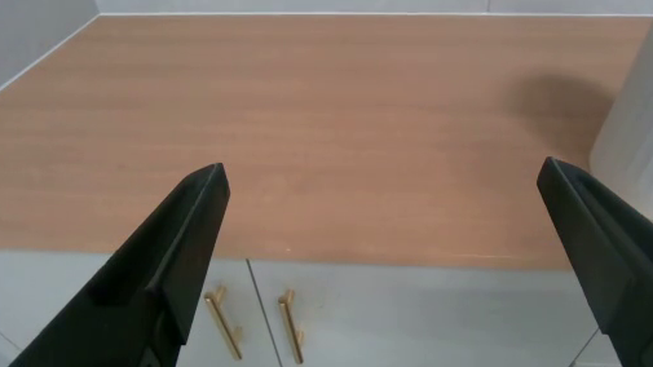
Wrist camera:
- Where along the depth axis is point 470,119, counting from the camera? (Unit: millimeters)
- Around 511 millimetres.
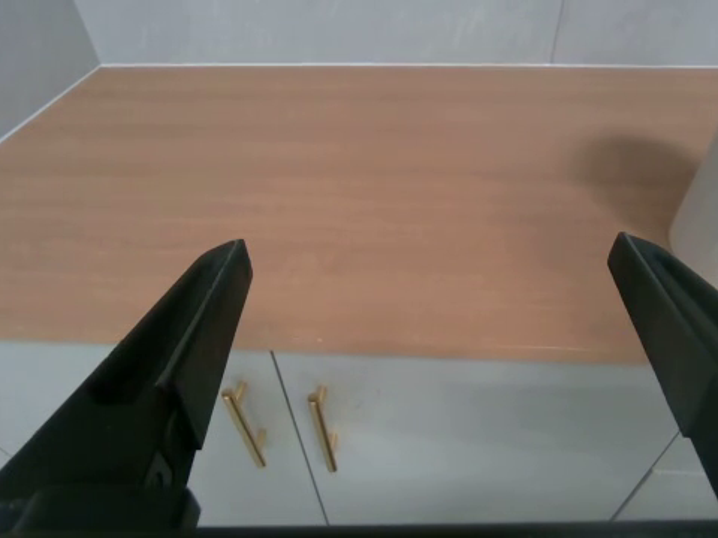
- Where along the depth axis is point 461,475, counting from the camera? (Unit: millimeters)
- Around 550 millimetres.
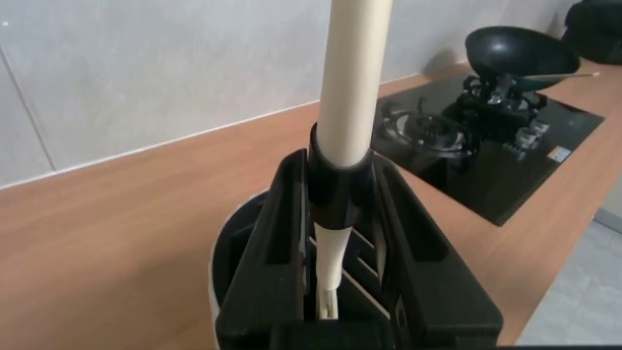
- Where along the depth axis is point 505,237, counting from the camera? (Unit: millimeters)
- Around 507 millimetres.
